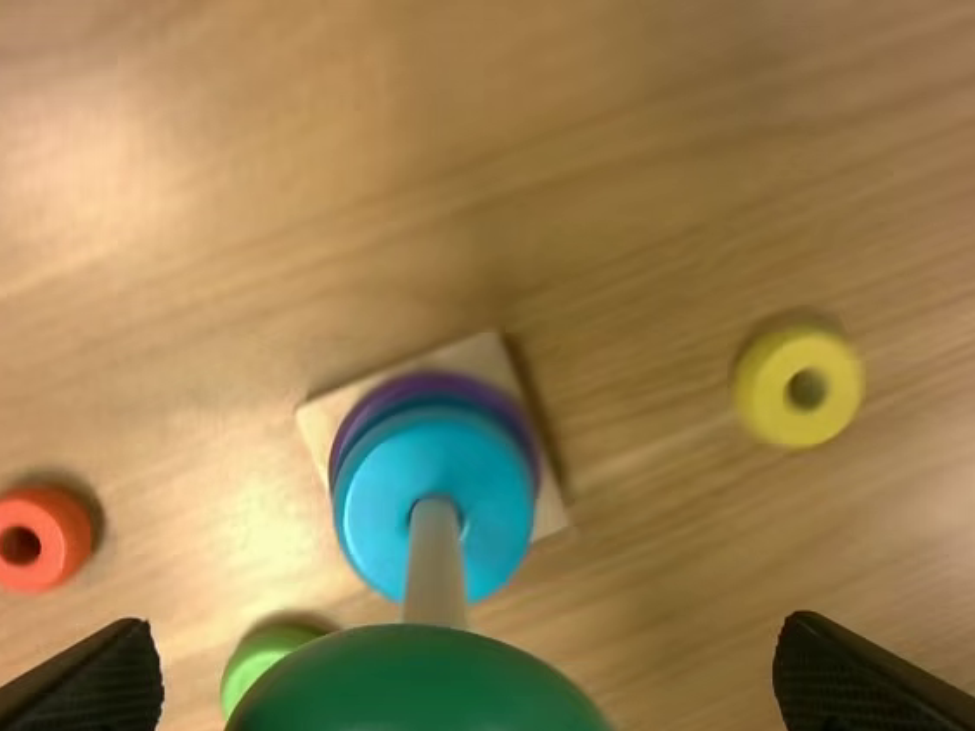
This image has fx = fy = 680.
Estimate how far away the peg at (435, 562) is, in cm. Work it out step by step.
True size ~ 1.2 cm
Endpoints: (409, 562), (461, 562)
Apparent size = 461 - 409 = 52 px
Depth = focal length * true size / apparent size = 680 * 1.2 / 52 = 15.7 cm
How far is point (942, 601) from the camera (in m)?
0.30
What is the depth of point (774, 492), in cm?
29.2
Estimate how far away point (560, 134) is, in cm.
26.4
